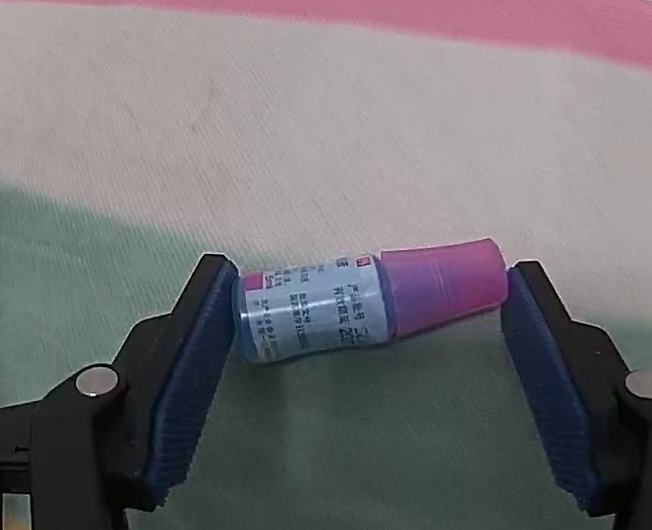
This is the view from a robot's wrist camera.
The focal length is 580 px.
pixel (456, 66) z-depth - 16 centimetres
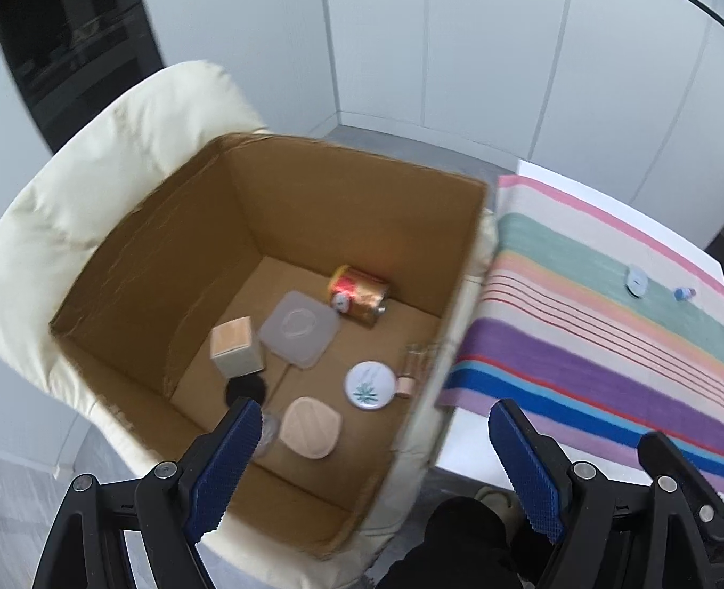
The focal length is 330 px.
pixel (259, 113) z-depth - 103 centimetres
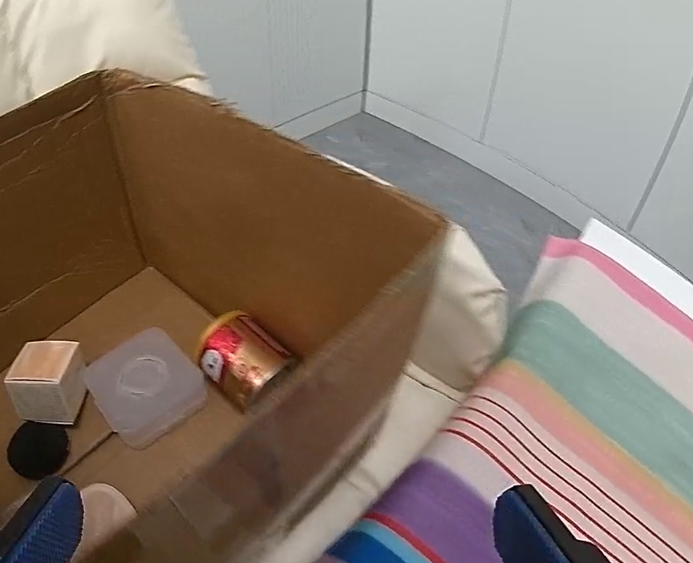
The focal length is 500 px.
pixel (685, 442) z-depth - 33 centimetres
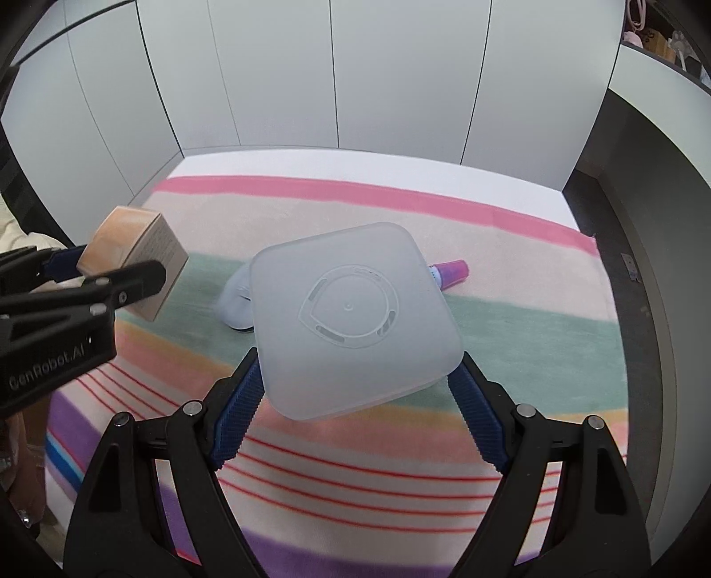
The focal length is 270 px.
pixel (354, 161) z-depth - 29 centimetres
